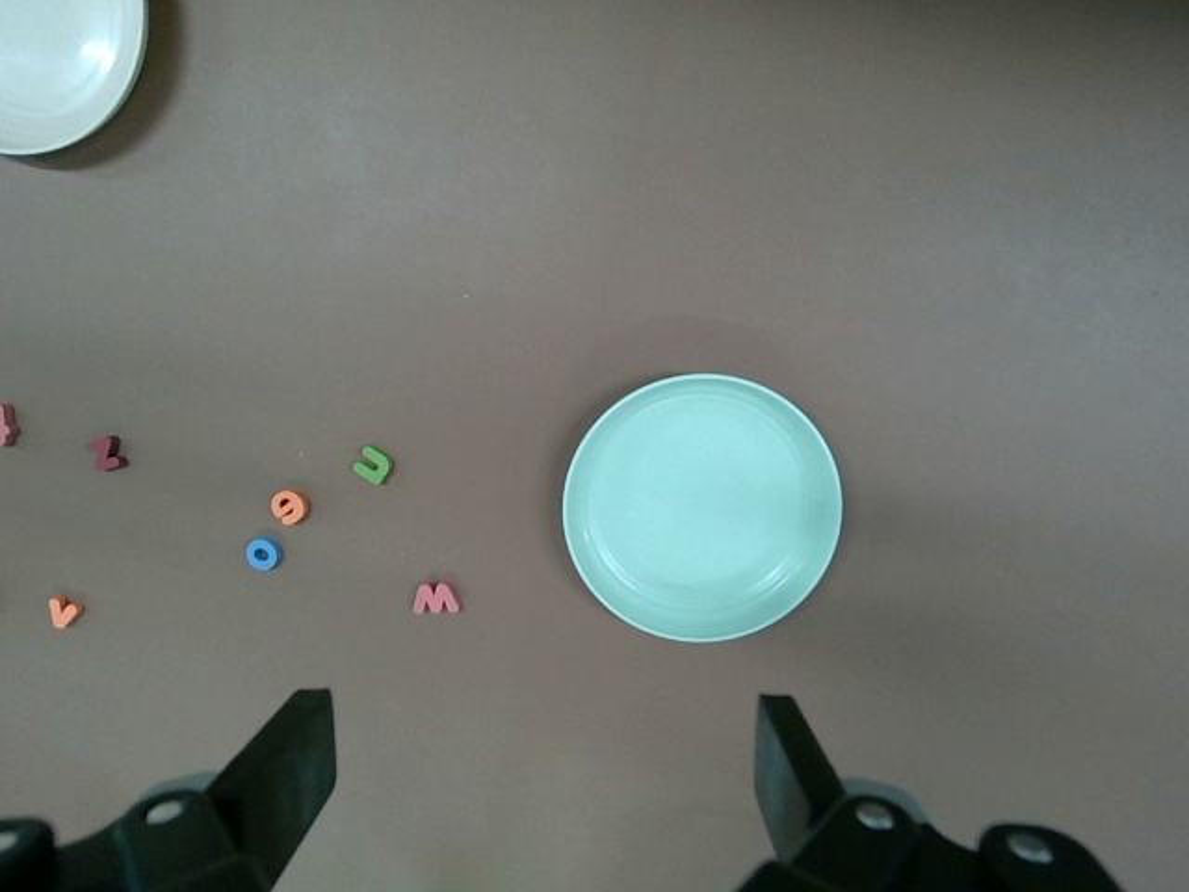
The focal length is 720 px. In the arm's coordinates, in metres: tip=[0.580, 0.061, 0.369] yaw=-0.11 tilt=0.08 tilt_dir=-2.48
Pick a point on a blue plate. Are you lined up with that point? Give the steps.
Blue plate: pixel (703, 491)
Where the gripper would land: (608, 445)
Error right in the picture ≈ 0.068 m
Error up in the picture ≈ -0.037 m
Picture right, in the arm's axes = (cos(yaw), sin(yaw)) = (cos(-0.11), sin(-0.11)) = (0.994, -0.110)
Picture up, in the arm's axes = (-sin(yaw), cos(yaw)) = (0.110, 0.994)
Move = error right × picture right + error up × picture up = 0.068 × (0.994, -0.110) + (-0.037) × (0.110, 0.994) = (0.064, -0.044) m
Target = tip + move = (0.580, 0.061) + (0.064, -0.044) = (0.644, 0.017) m
Distance to move = √(0.064² + (-0.044)²) = 0.078 m
Lined up (within 0.02 m)? 0.078 ≥ 0.02, so no
